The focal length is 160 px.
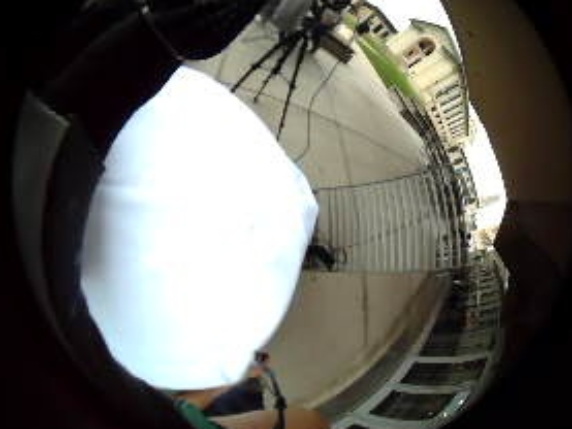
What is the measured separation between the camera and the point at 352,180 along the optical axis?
1.79m

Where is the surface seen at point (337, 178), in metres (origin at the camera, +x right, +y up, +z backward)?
(0.581, 0.404, -1.670)

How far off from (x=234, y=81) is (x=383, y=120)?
10.682 feet

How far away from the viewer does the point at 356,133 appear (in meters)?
2.06

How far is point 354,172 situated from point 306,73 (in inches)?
68.30

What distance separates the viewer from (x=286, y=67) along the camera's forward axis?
1.51 m

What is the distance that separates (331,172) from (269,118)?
862mm

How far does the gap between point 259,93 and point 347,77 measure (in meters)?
2.86

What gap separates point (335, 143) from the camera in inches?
69.55

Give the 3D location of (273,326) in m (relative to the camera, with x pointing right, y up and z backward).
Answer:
(-0.028, -0.241, -0.291)

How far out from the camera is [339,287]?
4.986ft

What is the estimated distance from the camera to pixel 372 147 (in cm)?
221.4

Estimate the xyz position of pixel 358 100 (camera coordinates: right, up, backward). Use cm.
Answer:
(141.8, 224.8, -239.5)

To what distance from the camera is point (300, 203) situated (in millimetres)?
414

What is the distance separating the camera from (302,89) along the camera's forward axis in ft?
5.48

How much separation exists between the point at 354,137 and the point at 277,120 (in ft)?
4.21

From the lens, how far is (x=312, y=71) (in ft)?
6.24
